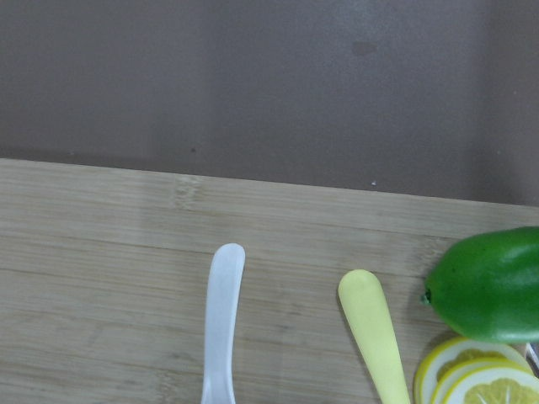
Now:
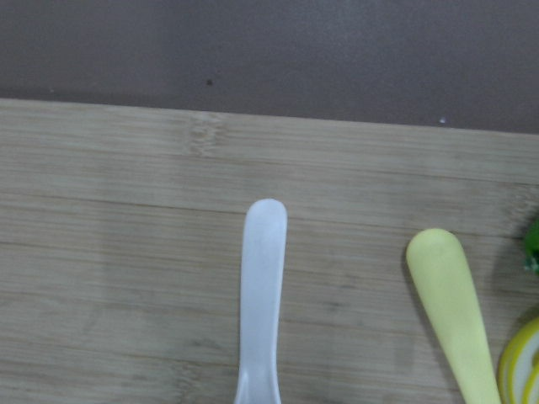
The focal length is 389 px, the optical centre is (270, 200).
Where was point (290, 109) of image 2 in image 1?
[255, 172]
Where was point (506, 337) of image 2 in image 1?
[419, 358]
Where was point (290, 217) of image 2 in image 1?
[251, 258]
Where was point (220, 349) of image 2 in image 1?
[194, 361]
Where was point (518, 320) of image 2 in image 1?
[428, 344]
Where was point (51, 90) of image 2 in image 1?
[71, 153]
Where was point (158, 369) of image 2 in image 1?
[145, 375]
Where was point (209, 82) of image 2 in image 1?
[192, 150]
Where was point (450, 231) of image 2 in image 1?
[372, 271]
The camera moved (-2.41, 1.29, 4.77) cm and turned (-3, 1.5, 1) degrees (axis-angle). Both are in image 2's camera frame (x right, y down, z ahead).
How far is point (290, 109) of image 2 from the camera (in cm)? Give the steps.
Match in image 1: (255, 172)
Lens distortion: small
Corrected for the turn = (255, 172) rotated by (3, -1.5, -1) degrees = (244, 152)
Disparity in x = 244 - 290 = -46 px
Pixels from centre = 244 - 270 = -26 px
Depth = (focal length * move right - pixels from centre * move ahead) / disparity = (389 * (-2.41) - (-26) * 4.77) / (-46) = (-937.49 - (-124.02)) / (-46) = -813.47 / (-46) = 17.7 cm
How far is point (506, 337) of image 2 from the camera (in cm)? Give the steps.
Match in image 1: (419, 358)
Lens distortion: small
Corrected for the turn = (419, 358) rotated by (3, -1.5, -1) degrees = (407, 331)
Disparity in x = 407 - 506 = -99 px
Pixels from centre = 407 - 270 = 137 px
Depth = (focal length * move right - pixels from centre * move ahead) / disparity = (389 * (-2.41) - 137 * 4.77) / (-99) = (-937.49 - 653.49) / (-99) = -1590.98 / (-99) = 16.1 cm
